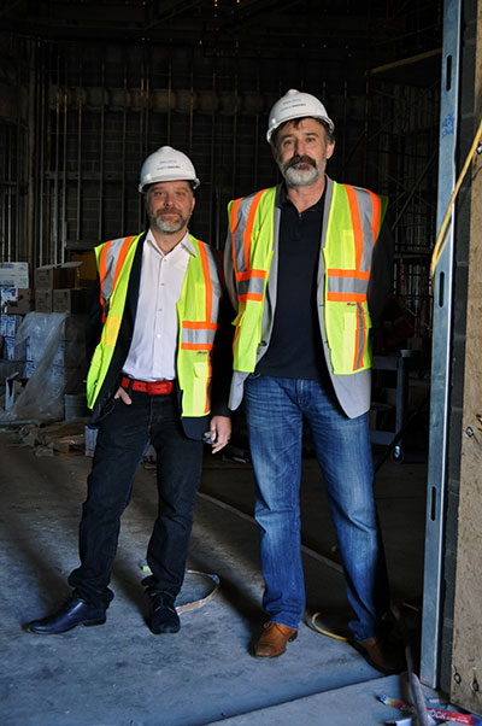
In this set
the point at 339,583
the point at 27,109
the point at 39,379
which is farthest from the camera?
the point at 27,109

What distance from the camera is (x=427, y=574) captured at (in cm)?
329

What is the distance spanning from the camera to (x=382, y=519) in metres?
6.55

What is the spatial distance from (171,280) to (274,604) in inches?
65.5

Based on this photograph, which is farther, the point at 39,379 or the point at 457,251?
the point at 39,379

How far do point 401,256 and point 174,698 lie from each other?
1443 cm

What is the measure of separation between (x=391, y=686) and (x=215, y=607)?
4.12 feet

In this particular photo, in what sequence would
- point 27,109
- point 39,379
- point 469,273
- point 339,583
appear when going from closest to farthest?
point 469,273 → point 339,583 → point 39,379 → point 27,109

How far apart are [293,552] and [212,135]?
16045mm

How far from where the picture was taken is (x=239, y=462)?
9023 millimetres

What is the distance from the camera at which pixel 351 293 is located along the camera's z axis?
3520mm

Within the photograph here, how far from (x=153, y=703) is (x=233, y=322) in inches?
66.2

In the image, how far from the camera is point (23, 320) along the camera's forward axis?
12875 mm

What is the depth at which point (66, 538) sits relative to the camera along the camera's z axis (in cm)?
573

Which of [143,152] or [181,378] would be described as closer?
[181,378]

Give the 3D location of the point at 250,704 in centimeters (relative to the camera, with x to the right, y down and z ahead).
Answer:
(4, 137, 325)

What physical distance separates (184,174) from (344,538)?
6.37 ft

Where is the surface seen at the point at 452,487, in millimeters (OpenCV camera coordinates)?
(833, 491, 3201)

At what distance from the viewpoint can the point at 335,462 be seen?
362 centimetres

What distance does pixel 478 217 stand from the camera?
119 inches

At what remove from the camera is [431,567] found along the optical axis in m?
3.27

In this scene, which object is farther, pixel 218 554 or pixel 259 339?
pixel 218 554

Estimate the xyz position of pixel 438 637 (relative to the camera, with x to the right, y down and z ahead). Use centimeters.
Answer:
(79, 110, 327)
